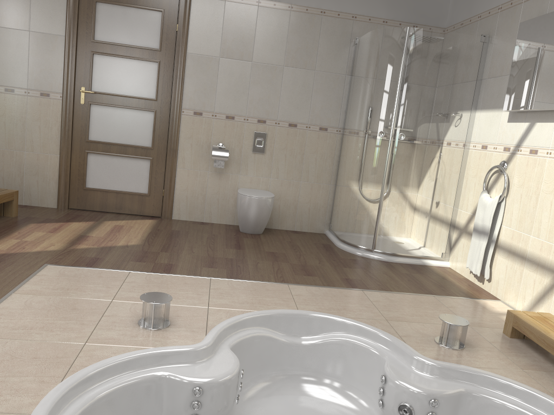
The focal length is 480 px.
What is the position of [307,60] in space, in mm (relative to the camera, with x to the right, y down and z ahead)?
(285, -1397, 4548)

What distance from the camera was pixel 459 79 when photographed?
3.85 meters

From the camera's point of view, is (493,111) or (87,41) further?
(87,41)

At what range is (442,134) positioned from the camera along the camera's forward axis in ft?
12.8

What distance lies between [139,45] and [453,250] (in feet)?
10.9

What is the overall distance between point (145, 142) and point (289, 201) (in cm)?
150

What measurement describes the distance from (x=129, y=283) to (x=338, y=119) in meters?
2.73

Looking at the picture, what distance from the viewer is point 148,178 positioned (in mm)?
4606

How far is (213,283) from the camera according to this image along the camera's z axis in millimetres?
2954

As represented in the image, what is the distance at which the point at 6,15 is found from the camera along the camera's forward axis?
4199 millimetres

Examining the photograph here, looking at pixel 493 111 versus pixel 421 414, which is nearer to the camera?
pixel 421 414

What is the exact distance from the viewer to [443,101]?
12.7ft

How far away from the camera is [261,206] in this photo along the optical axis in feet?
13.9

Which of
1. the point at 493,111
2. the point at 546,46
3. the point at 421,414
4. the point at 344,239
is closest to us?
the point at 421,414

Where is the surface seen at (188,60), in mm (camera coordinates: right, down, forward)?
(-817, -1362, 4431)

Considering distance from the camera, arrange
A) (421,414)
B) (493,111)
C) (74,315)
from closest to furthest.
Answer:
(421,414)
(74,315)
(493,111)

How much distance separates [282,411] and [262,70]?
314 cm

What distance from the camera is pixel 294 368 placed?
8.51ft

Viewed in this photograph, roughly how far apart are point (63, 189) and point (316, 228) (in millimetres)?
2455

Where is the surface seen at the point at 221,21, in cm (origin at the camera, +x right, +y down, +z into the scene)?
(-51, -171, 440)

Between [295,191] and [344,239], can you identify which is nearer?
[344,239]

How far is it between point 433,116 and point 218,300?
7.73 ft

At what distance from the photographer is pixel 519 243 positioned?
3.19 metres
